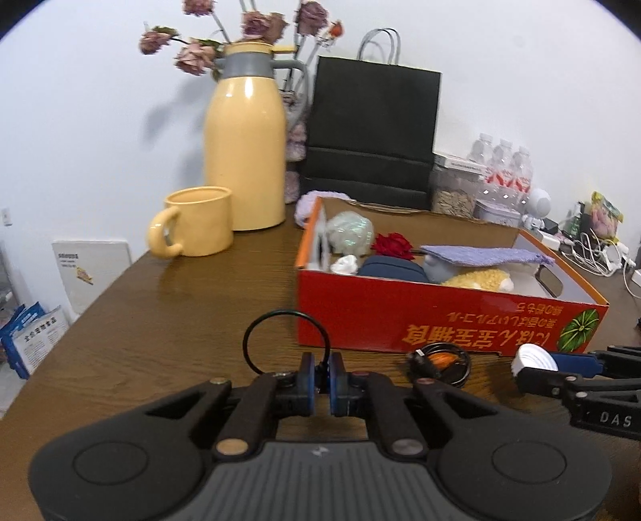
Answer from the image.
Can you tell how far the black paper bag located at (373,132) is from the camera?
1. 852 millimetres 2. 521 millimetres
2
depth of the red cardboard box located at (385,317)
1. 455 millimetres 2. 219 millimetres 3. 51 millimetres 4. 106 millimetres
2
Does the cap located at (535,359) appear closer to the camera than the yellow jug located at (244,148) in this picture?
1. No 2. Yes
2
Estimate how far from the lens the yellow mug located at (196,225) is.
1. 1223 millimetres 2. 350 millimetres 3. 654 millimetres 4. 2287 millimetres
2
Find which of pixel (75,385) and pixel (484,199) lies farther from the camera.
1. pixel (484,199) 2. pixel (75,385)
1
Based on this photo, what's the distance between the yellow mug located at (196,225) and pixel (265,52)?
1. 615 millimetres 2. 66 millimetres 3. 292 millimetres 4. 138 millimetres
3
